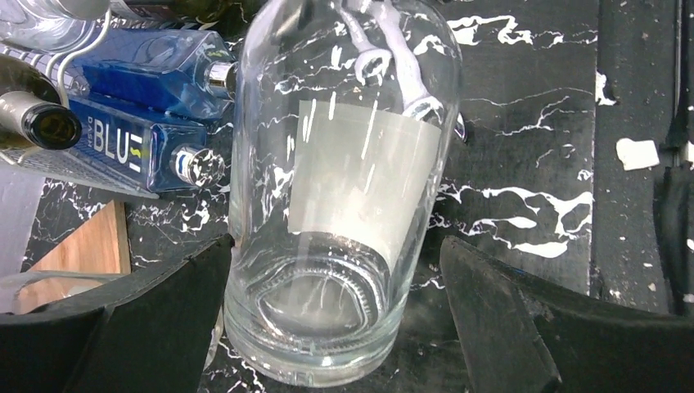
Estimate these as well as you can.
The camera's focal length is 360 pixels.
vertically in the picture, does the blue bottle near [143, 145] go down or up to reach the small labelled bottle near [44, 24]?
Up
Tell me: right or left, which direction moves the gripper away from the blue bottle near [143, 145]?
Right
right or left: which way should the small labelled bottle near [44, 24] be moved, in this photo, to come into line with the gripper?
Right
